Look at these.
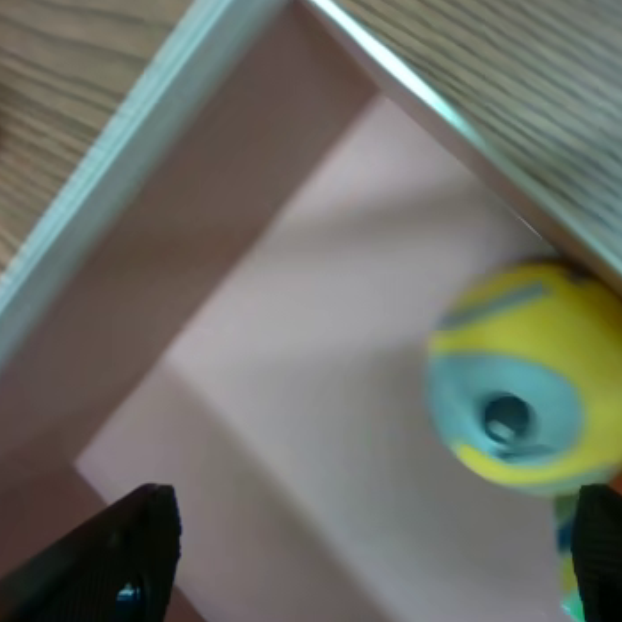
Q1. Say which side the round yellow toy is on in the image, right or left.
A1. right

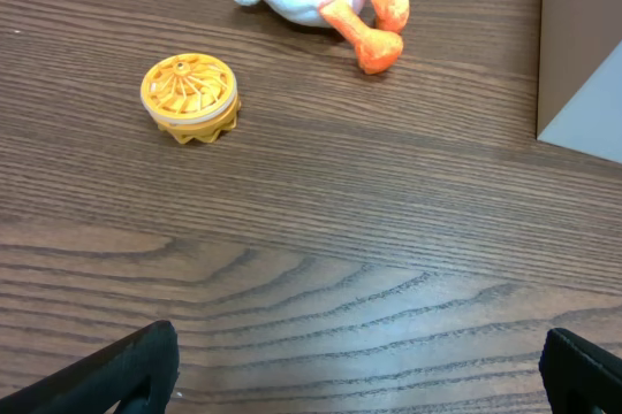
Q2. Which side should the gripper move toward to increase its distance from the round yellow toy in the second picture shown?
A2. right

